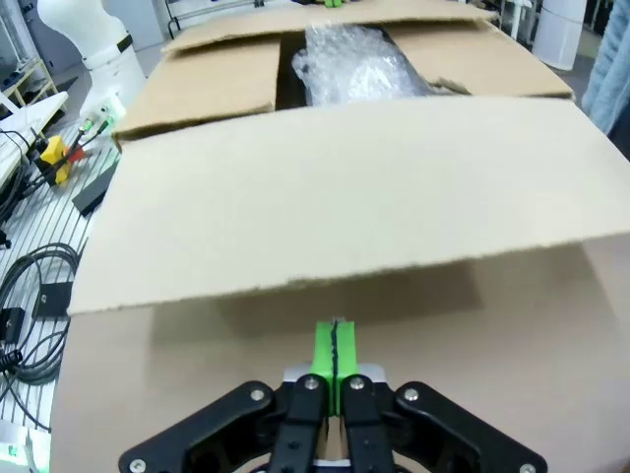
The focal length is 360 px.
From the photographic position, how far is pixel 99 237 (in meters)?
0.17

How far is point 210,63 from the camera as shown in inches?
10.80

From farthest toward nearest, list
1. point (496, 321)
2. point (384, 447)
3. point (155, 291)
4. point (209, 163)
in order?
point (496, 321) → point (209, 163) → point (155, 291) → point (384, 447)

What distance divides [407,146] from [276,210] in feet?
0.26

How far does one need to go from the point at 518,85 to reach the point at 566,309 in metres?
0.17

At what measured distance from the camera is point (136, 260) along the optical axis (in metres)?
0.16

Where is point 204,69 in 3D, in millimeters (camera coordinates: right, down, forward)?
(-96, -153, 267)

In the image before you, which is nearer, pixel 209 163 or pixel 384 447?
pixel 384 447

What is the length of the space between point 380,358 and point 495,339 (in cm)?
8.1

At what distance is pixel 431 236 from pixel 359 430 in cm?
9.3

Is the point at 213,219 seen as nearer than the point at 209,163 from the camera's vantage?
Yes

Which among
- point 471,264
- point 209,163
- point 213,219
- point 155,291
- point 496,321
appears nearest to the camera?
point 155,291

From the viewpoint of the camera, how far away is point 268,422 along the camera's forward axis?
3.79 inches

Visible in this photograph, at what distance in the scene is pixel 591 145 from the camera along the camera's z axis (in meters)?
0.17

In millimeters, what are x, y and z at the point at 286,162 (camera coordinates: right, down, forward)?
(-15, -45, 184)

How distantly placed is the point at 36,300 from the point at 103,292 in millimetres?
436

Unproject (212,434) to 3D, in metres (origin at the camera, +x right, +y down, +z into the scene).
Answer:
(-0.028, 0.050, 0.082)

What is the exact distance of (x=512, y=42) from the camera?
0.878ft

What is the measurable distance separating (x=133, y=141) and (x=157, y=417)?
19.0cm

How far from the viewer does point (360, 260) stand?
0.480 feet

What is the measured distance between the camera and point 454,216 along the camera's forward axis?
0.15 meters

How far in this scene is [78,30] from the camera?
45.6 centimetres

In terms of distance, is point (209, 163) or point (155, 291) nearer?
point (155, 291)
